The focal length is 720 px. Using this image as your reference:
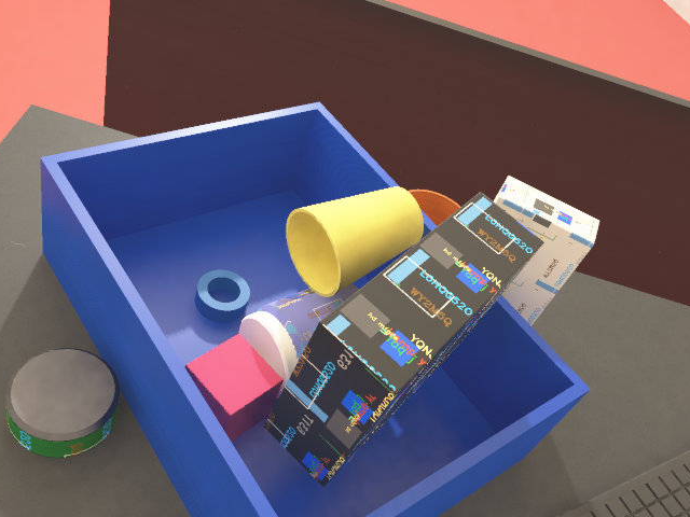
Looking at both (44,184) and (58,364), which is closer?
(58,364)

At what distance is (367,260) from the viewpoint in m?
0.61

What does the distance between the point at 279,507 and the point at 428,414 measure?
176 mm

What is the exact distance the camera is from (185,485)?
54.2 cm

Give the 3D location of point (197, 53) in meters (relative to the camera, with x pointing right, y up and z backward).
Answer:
(-0.221, 0.308, -1.071)

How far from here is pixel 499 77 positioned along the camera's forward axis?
3.406 feet

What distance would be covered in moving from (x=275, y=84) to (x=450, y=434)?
0.63 meters

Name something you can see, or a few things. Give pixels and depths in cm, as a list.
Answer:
- box (396, 335): 45.4 cm
- cup (353, 237): 59.7 cm
- cube (235, 385): 57.5 cm

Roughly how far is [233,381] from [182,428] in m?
0.07

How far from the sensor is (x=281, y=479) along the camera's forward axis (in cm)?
59.4

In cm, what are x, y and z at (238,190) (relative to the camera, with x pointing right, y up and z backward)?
(-11.6, 7.5, -78.3)

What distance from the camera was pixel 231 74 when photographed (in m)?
1.09

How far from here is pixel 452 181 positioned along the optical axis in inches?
46.34

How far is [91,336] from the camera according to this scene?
633 mm

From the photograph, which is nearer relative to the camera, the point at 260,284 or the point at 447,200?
the point at 260,284

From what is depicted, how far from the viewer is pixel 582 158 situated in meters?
1.12

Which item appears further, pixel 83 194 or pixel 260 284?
pixel 260 284

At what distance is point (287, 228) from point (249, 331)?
9.7 cm
